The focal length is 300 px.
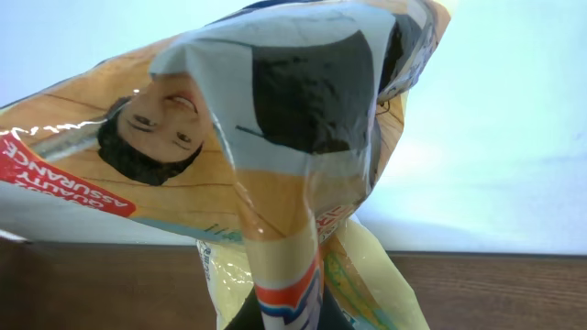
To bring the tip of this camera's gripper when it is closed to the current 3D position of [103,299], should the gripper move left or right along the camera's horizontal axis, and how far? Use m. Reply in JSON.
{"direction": "left", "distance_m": 0.282}

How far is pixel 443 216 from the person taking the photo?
244 mm

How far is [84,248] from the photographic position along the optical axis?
548mm

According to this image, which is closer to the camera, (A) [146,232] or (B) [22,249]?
(A) [146,232]

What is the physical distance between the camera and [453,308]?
0.786ft

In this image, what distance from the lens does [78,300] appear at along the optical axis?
467mm

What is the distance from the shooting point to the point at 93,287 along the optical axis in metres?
0.469

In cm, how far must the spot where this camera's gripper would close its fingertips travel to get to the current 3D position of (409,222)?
19.8

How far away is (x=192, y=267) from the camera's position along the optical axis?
1.305ft

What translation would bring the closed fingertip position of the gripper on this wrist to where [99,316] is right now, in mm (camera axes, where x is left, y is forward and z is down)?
(275, 330, 185)

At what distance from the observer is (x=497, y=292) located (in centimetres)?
23.3

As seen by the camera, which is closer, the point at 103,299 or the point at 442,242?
the point at 442,242

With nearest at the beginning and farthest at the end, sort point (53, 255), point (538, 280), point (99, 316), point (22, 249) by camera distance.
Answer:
point (538, 280), point (99, 316), point (53, 255), point (22, 249)

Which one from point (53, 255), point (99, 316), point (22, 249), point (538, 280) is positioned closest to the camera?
point (538, 280)

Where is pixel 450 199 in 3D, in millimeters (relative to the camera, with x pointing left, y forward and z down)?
(-125, 231, 28)

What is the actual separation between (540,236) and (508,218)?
0.031 meters

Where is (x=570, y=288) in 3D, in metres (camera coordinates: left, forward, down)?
(-0.204, 0.216, 0.091)

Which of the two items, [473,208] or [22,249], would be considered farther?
[22,249]

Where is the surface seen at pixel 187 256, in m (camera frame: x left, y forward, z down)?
(0.144, 0.414, 0.129)

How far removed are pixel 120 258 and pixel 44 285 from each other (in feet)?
0.632

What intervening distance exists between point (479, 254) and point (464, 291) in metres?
0.035

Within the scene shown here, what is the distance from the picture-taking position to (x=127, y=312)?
405 mm

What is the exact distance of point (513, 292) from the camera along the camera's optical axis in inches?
9.00

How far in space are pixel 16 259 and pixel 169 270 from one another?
495mm

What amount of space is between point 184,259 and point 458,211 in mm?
344

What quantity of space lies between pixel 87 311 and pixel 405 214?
479mm
